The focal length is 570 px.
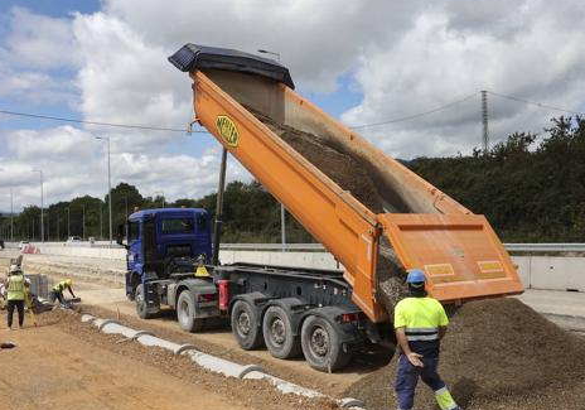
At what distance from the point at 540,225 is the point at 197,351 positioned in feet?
83.5

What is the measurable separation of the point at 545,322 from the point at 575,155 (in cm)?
2803

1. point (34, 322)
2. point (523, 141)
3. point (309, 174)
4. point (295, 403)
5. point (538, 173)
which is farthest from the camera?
point (523, 141)

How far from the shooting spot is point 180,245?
12904 millimetres

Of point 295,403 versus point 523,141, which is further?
point 523,141

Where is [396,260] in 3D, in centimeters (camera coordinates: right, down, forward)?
(123, 65, 672)

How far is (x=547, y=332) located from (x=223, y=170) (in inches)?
254

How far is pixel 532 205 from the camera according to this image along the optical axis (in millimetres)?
30877

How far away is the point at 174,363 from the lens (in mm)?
7876

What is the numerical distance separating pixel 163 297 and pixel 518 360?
8.04 m

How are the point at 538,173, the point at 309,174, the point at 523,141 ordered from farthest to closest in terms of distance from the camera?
1. the point at 523,141
2. the point at 538,173
3. the point at 309,174

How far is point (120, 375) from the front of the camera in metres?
7.46

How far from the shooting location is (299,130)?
9.71 metres

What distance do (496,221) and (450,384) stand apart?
2845cm

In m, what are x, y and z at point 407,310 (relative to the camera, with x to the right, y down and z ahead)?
(1.01, 0.93, 4.99)

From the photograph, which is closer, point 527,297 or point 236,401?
point 236,401

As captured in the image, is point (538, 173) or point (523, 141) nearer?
point (538, 173)

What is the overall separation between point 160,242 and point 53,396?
20.5ft

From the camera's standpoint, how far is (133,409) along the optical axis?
19.7ft

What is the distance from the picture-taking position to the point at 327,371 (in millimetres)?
7643

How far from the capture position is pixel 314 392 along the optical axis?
603 centimetres

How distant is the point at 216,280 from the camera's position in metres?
10.6

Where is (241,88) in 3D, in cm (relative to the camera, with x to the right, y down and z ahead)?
(-92, -208, 1028)
